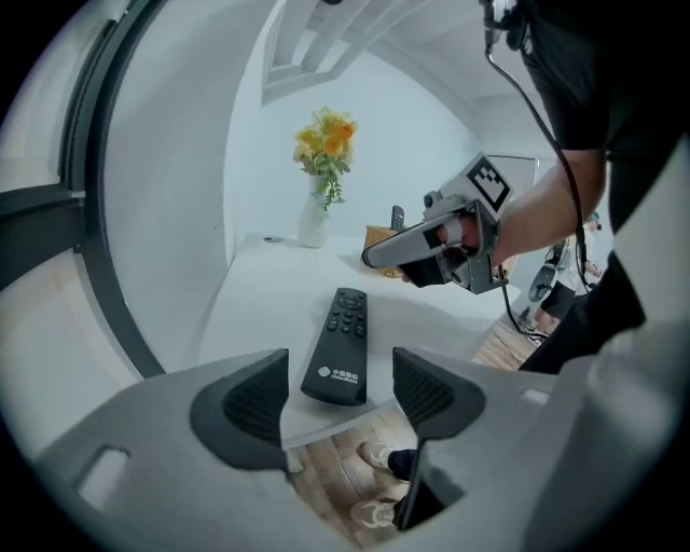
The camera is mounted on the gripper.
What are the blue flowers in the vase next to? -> The flowers in the vase aren't blue; they are yellow and orange, and they stand near the wall.
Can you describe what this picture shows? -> A gripper's two dark-padded jaws are open toward a black remote control, with a vase of flowers, a woven basket and a person using another gripper device beyond it.
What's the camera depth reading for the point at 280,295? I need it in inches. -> 8.4
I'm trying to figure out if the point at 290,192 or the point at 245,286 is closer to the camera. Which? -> point at 245,286
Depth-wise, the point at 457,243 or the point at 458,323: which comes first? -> point at 457,243
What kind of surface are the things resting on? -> A smooth white tabletop
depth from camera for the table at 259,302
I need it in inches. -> 7.5
